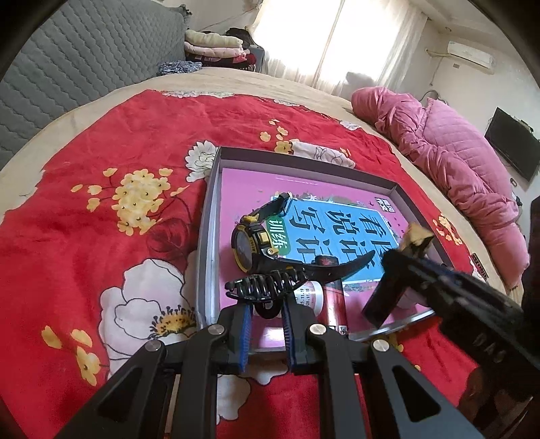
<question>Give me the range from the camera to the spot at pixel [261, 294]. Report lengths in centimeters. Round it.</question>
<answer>It's about 10 centimeters away.</answer>
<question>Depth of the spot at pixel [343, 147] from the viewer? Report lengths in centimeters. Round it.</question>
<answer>Its depth is about 42 centimeters.</answer>
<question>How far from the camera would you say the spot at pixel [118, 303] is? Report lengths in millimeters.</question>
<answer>Looks like 102 millimeters.</answer>
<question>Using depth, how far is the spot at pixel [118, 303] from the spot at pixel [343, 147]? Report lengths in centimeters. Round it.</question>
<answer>approx 48 centimeters</answer>
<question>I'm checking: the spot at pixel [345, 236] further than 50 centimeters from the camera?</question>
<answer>No</answer>
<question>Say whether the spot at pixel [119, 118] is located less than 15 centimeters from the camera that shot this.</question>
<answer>No</answer>
